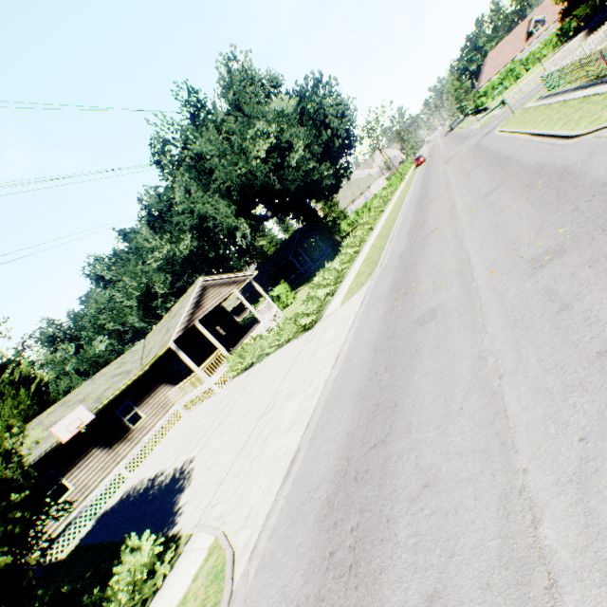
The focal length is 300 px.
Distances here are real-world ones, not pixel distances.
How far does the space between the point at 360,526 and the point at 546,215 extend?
8489 mm

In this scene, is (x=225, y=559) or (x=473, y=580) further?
(x=225, y=559)

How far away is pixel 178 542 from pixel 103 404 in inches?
535

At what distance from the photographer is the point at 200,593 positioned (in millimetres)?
5605

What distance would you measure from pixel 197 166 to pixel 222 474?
26.2 meters

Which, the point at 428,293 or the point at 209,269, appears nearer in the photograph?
the point at 428,293

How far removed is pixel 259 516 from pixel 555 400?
577 centimetres

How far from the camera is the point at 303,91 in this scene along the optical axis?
88.7 feet

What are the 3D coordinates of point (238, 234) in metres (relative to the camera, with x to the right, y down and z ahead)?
(-6.37, -6.74, 29.75)

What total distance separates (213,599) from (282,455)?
290 centimetres

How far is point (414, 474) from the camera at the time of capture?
448cm

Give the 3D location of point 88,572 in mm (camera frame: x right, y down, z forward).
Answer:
(-7675, 9607, 10844)

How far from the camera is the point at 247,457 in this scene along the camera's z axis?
902cm

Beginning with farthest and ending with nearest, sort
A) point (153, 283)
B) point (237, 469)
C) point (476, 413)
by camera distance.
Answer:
point (153, 283) → point (237, 469) → point (476, 413)

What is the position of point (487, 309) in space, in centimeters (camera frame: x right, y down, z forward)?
(392, 13, 648)

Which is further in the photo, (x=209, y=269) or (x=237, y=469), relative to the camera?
(x=209, y=269)

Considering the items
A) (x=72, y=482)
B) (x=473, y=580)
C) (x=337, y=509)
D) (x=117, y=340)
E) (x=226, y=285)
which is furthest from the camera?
(x=117, y=340)

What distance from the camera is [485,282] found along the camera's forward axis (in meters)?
7.43

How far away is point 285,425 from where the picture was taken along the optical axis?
8.80 m

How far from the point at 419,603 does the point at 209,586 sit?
4.32 meters

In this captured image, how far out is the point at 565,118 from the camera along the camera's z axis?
13.4 metres

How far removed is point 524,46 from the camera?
6262cm

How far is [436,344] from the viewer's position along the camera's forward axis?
6.75 meters
